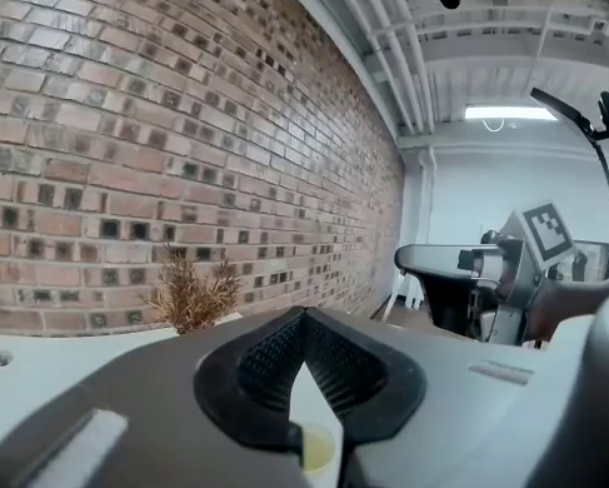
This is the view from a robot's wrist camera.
Are the camera and the dried brown plant @ column 195, row 293 more than 510 millimetres apart? (Y/N)
Answer: N
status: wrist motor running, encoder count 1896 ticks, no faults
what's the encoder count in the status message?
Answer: 1896 ticks
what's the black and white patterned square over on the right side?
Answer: a fiducial marker tag
Estimate the distance between the camera and the spot at column 154, row 333.
Answer: approx. 432 millimetres
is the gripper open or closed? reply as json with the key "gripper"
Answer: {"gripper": "closed"}
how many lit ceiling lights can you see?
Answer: just one
